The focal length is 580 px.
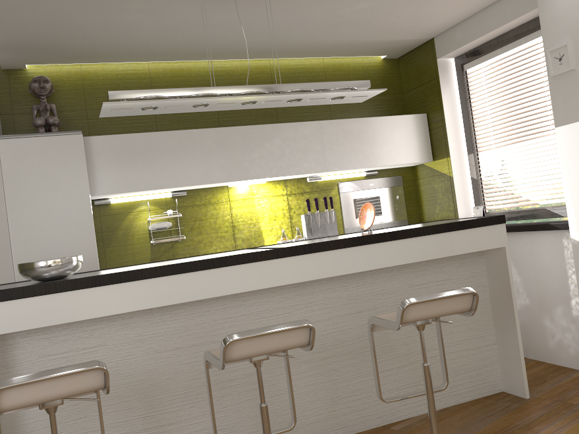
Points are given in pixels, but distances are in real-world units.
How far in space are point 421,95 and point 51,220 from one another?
10.9ft

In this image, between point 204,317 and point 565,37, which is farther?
point 565,37

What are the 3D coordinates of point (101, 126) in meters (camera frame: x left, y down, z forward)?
(1.47, -0.71, 4.53)

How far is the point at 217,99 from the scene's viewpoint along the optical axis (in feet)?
10.5

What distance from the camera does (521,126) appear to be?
4499 mm

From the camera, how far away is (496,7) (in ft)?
14.1

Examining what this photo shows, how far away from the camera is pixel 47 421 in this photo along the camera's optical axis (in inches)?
111

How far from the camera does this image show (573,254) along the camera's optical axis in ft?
12.5

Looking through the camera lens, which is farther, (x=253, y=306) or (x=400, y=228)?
(x=400, y=228)

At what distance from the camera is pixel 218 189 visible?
4.84m

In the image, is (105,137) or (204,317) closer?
(204,317)

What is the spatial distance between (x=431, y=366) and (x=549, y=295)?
1.20 m

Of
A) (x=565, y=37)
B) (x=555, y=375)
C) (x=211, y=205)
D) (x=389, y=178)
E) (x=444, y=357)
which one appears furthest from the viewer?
(x=389, y=178)

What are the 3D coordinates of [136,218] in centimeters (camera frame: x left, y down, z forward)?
(121, 1, 459)

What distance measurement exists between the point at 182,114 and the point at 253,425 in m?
2.62

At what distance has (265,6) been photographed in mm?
3774

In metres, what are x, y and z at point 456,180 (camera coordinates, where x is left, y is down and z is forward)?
(-1.43, -0.31, 5.03)

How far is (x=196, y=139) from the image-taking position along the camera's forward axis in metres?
4.46

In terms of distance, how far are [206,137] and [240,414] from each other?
7.13ft

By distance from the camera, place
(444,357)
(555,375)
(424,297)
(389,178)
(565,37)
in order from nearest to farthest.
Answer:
(424,297)
(444,357)
(565,37)
(555,375)
(389,178)

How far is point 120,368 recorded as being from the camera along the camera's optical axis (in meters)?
2.95

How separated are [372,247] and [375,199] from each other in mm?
2135

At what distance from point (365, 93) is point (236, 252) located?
1.27 m
